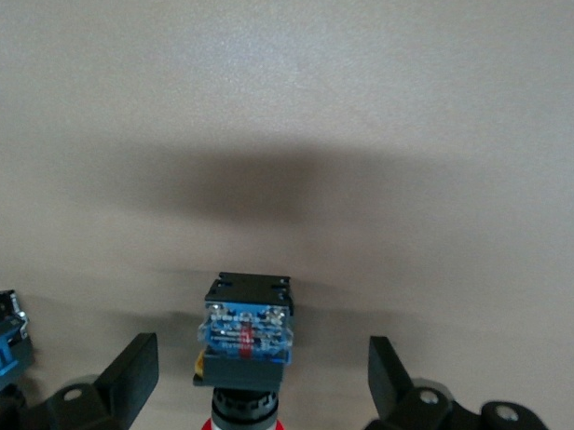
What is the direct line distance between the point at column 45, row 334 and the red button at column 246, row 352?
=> 10.5 centimeters
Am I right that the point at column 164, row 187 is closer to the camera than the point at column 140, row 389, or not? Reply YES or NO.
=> NO
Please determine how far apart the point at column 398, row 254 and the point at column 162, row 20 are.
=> 13.6 centimeters
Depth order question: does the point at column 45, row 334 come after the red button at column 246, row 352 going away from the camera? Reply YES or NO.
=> YES
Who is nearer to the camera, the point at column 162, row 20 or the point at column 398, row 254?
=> the point at column 162, row 20
